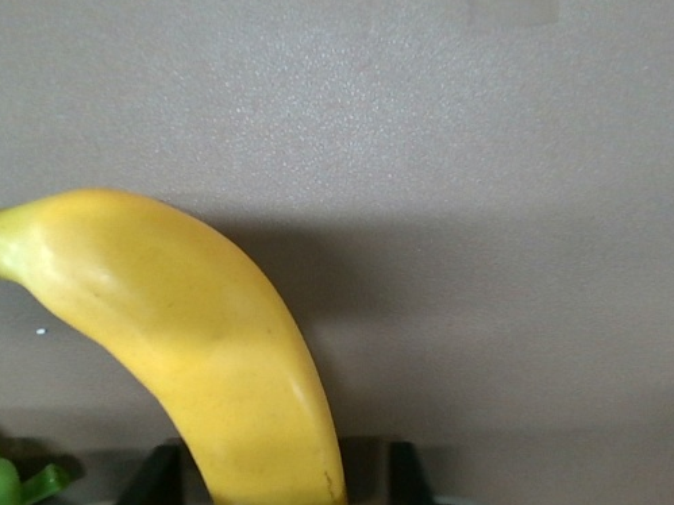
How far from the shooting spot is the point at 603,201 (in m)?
0.149

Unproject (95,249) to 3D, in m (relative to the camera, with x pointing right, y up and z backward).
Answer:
(-0.054, 0.001, -0.114)

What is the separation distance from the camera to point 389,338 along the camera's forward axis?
0.150 metres

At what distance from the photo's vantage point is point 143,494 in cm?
12.5

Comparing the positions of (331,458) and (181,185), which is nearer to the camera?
(331,458)

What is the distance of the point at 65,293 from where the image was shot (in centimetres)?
11.5

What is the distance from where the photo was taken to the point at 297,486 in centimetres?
11.4

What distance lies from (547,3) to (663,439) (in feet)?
0.430

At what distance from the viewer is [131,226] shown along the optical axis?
0.117m

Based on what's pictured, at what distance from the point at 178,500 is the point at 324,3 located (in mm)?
147

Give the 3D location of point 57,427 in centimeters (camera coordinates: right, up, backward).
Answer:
(-8.1, -5.1, -14.7)

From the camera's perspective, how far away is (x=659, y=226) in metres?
0.151

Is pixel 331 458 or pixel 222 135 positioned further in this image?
pixel 222 135

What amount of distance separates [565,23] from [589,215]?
0.052 meters

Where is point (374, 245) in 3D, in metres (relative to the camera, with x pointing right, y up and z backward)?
(0.010, 0.002, -0.146)

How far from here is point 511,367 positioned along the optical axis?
153 millimetres

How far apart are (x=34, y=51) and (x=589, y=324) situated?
0.169 metres

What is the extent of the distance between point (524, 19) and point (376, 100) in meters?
0.044

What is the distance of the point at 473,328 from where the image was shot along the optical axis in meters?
0.151
